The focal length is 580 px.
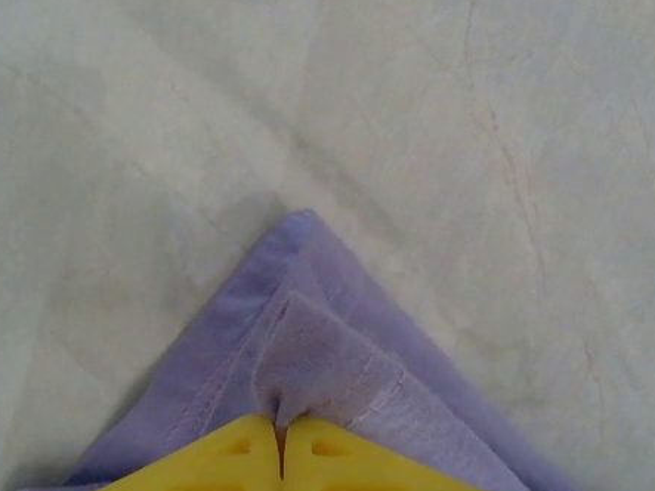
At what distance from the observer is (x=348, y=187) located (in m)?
0.174

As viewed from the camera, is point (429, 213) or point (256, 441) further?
point (429, 213)

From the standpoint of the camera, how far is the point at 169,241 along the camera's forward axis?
0.154 m

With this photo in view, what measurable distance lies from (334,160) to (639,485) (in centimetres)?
21.6

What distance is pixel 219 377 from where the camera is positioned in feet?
0.540

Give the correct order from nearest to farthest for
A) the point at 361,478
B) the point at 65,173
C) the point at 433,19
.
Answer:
the point at 361,478, the point at 65,173, the point at 433,19

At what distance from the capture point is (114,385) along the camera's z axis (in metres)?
0.155

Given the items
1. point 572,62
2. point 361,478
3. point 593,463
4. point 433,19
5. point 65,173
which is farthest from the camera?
point 593,463

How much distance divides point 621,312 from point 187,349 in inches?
6.92

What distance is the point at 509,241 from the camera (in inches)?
8.14

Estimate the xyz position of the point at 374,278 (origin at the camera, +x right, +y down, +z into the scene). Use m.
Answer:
(0.015, 0.010, 0.185)

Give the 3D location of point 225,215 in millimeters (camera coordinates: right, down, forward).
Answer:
(-28, -8, 159)

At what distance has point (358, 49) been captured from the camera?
0.544 ft

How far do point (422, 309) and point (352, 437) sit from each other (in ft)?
0.384

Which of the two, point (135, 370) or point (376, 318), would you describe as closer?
point (135, 370)

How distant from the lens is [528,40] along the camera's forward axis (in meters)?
0.192

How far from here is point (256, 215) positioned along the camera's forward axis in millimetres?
163

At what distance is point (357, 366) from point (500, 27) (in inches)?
5.31

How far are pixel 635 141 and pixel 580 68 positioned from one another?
40 mm

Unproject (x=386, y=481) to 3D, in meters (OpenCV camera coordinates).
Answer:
(0.007, 0.029, 0.072)

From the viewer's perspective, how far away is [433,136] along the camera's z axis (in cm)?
18.3

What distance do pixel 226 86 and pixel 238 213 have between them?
0.035 meters

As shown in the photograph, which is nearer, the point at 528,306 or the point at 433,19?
the point at 433,19
